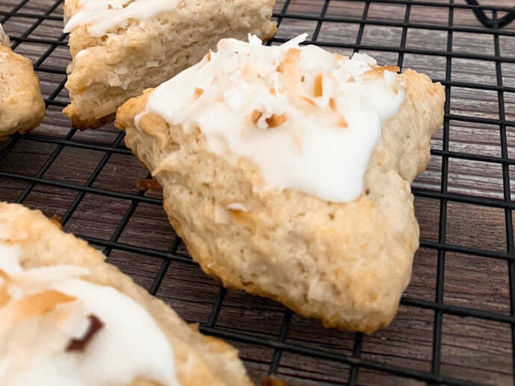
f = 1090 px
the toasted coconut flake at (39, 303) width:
0.2 inches
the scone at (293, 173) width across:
2.9 inches
